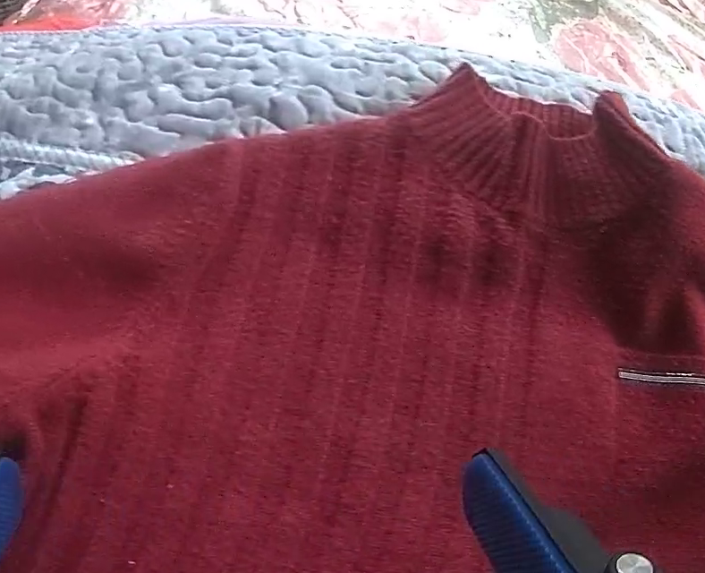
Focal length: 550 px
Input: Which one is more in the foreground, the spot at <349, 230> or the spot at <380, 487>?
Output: the spot at <380, 487>
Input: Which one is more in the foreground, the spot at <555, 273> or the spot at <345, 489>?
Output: the spot at <345, 489>
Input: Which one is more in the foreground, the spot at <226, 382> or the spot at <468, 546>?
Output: the spot at <468, 546>
